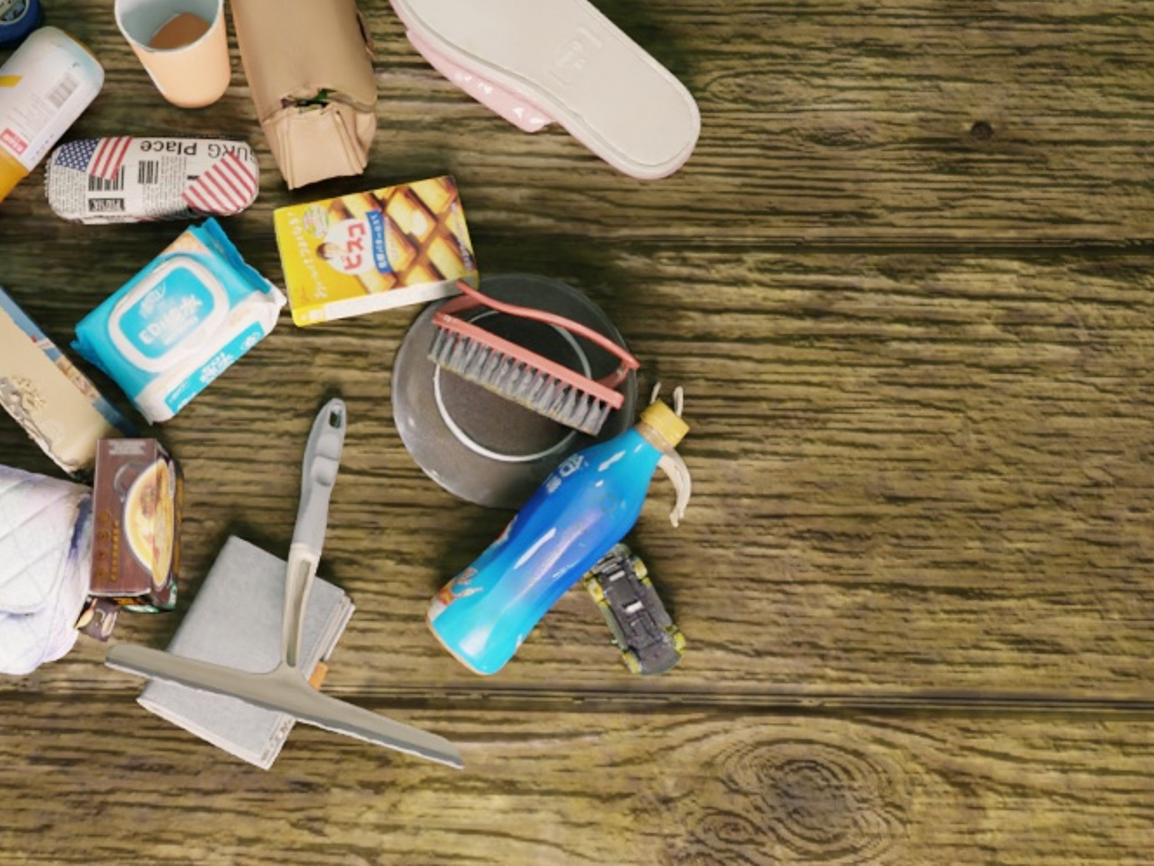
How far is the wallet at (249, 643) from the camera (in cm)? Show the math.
Edge pixels: (281, 558), (189, 733)
Physical size ≈ 13.6 cm
Size in pixels = √((281 − 189)² + (733 − 558)²) = 198 px
Focal length ≈ 1590 px
Depth = focal length × physical size ÷ size in pixels = 1590 × 13.6 ÷ 198 = 109.2 cm
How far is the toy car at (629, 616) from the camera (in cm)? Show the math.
Edge pixels: (605, 555), (666, 672)
Physical size ≈ 9.0 cm
Size in pixels = √((666 − 605)² + (672 − 555)²) = 132 px
Depth = focal length × physical size ÷ size in pixels = 1590 × 9.0 ÷ 132 = 108.4 cm
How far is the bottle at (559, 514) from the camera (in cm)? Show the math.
Edge pixels: (436, 636), (689, 427)
Physical size ≈ 22.2 cm
Size in pixels = √((689 − 436)² + (636 − 427)²) = 328 px
Depth = focal length × physical size ÷ size in pixels = 1590 × 22.2 ÷ 328 = 107.6 cm
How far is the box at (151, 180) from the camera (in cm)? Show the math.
Edge pixels: (45, 180), (258, 180)
Physical size ≈ 16.2 cm
Size in pixels = 258 − 45 = 213 px
Depth = focal length × physical size ÷ size in pixels = 1590 × 16.2 ÷ 213 = 120.9 cm
